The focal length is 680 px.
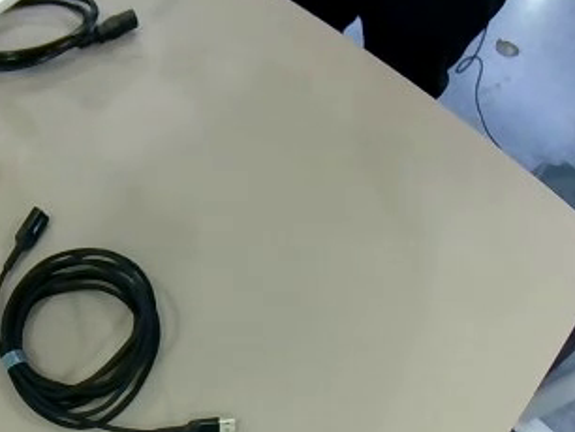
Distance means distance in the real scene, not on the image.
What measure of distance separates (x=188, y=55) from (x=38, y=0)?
0.579ft

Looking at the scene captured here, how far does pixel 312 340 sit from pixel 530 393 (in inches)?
7.57

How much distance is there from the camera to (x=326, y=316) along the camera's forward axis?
0.54m

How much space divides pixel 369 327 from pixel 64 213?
267 millimetres

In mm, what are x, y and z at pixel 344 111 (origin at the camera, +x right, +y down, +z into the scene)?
(55, -100, 651)

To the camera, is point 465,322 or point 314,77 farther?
point 314,77

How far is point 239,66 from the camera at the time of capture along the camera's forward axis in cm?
65.8

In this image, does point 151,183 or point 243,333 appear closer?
point 243,333

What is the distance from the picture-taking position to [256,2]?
0.71 metres

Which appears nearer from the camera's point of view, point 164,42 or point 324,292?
point 324,292

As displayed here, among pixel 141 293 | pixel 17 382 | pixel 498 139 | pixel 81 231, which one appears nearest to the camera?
pixel 17 382

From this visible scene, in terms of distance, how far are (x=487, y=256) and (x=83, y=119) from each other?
15.03 inches

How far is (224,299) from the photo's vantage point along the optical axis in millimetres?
535

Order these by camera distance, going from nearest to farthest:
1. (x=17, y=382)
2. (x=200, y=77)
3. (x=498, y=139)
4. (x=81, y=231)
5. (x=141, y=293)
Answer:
(x=17, y=382) < (x=141, y=293) < (x=81, y=231) < (x=200, y=77) < (x=498, y=139)

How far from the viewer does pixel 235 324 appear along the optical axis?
527mm

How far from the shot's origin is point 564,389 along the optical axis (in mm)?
1191

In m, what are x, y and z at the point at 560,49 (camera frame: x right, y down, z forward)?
(0.898, -0.567, 2.111)

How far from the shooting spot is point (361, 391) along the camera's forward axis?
51.6 cm

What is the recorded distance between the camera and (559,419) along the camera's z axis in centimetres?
148.0

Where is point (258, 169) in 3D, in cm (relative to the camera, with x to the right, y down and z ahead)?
(-2.5, -4.1, 60.1)

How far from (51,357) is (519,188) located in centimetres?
45.3

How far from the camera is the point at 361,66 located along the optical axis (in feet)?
2.25

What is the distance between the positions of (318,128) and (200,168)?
11.9cm
